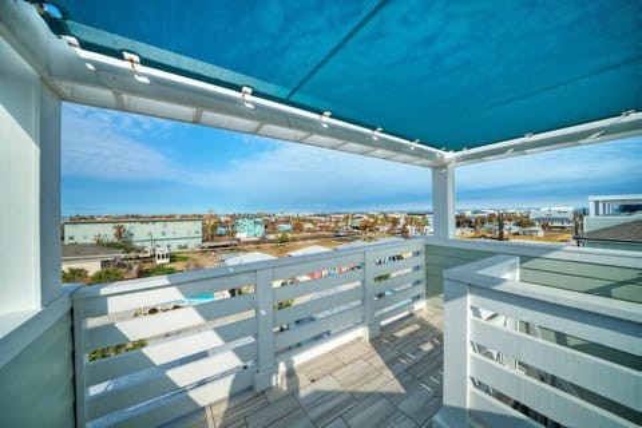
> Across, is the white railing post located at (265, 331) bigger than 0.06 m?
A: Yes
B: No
A
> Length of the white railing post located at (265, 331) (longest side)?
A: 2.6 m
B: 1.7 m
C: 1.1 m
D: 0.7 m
C
